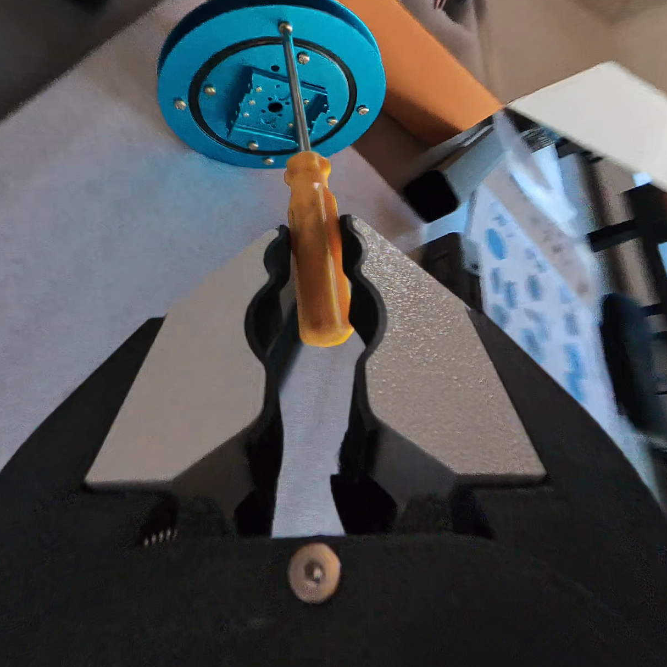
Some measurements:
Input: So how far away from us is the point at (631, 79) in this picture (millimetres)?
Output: 366 millimetres, roughly.
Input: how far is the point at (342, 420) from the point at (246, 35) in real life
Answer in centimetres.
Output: I'd say 22.3 centimetres.
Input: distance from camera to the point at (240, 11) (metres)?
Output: Depth: 0.166 metres.
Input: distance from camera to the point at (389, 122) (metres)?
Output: Roughly 0.424 metres from the viewpoint.
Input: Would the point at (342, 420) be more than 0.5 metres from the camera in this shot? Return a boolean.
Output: false
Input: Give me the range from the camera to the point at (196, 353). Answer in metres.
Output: 0.086 metres or so.
